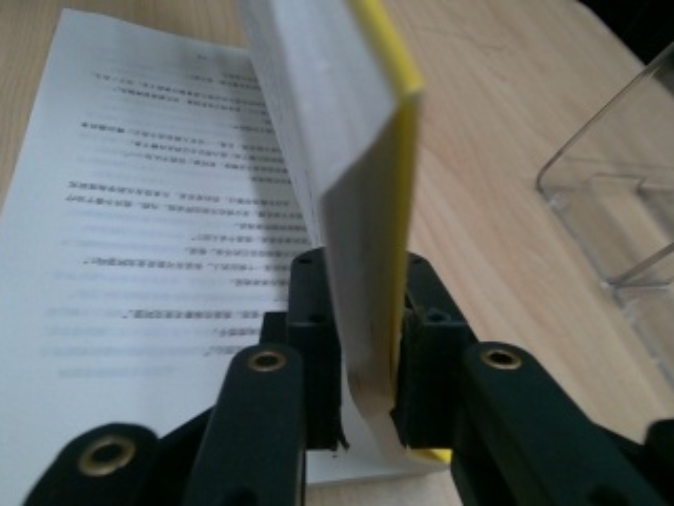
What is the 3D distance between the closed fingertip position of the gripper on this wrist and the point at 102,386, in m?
0.087

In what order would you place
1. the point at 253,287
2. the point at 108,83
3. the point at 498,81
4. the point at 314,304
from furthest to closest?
the point at 498,81
the point at 108,83
the point at 253,287
the point at 314,304

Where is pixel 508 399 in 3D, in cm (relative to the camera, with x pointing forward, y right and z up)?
(6.2, 2.3, -2.0)

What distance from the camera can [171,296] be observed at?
0.532 ft

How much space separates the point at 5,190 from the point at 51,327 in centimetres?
6.0

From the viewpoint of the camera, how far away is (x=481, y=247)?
0.239m

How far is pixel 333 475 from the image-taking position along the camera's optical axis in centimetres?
14.5

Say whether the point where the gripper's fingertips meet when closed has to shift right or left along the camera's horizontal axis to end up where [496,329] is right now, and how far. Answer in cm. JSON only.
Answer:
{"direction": "right", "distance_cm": 6.7}

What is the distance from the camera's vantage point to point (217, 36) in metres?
0.265

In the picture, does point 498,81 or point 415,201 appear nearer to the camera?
point 415,201

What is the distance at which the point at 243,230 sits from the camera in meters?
0.190

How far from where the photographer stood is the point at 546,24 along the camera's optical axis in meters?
0.475

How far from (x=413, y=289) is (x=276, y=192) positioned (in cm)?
13.3

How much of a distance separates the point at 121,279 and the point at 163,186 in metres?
0.048

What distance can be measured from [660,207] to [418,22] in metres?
0.229

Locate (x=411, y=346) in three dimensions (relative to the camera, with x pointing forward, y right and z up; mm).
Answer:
(78, 13, -16)

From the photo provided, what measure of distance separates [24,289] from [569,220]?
0.912 feet

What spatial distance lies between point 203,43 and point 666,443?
0.892ft

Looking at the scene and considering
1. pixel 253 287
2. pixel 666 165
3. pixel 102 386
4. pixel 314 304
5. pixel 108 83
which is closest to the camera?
pixel 314 304

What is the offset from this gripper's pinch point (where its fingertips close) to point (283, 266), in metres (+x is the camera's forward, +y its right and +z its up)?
(0.075, -0.027, 0.001)

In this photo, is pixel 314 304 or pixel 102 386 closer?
pixel 314 304

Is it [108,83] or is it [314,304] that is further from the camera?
[108,83]

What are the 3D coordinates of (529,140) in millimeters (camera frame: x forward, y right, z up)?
(322, 134, 78)

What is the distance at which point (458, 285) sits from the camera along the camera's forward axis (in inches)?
8.53

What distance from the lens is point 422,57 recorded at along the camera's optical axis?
1.107 ft

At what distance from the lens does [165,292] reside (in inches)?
6.39

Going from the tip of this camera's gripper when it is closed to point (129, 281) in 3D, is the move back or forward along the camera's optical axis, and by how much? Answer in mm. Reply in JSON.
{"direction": "forward", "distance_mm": 47}
